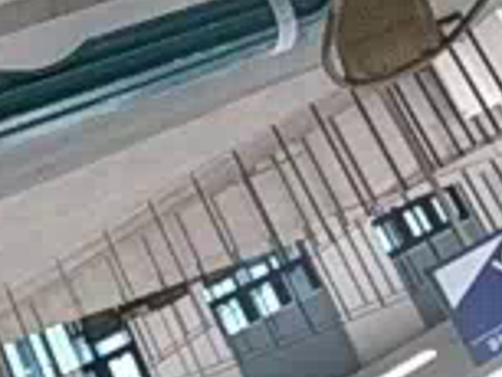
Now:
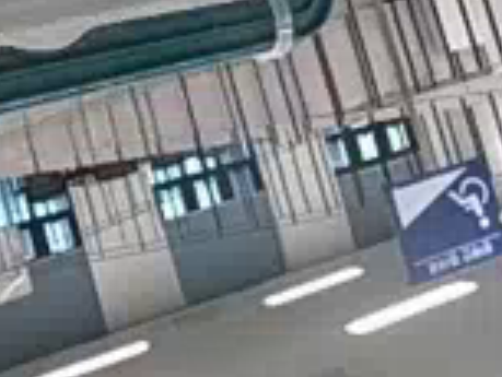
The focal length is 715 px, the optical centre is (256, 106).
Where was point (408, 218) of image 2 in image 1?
[456, 297]
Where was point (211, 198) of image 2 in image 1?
[270, 305]
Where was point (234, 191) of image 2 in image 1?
[291, 294]
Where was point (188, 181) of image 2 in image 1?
[244, 292]
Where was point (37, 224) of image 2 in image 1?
[101, 364]
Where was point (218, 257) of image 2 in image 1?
[288, 364]
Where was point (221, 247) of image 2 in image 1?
[290, 354]
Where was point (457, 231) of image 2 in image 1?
out of view
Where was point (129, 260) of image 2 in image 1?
out of view
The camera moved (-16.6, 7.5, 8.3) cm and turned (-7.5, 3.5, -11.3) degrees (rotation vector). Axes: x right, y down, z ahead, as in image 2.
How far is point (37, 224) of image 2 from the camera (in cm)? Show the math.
Same point in image 1: (101, 364)
Lens distortion: small
With the camera's turn undone = (101, 364) rotated by (7.5, -3.5, 11.3) degrees = (23, 228)
Shift in x = 23 − 37 = -14 px
Pixels from centre = 23 − 256 = -233 px
Depth = (focal length × move right − pixels from centre × move ahead) ÷ shift = (715 × (-16.6) − (-233) × 8.3) ÷ (-14) = (-11869 − (-1933.9)) ÷ (-14) = -9935.1 ÷ (-14) = 709.6 cm
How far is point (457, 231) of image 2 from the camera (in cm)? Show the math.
Same point in image 1: out of view, so can't triangulate
Depth ≈ 382.6 cm
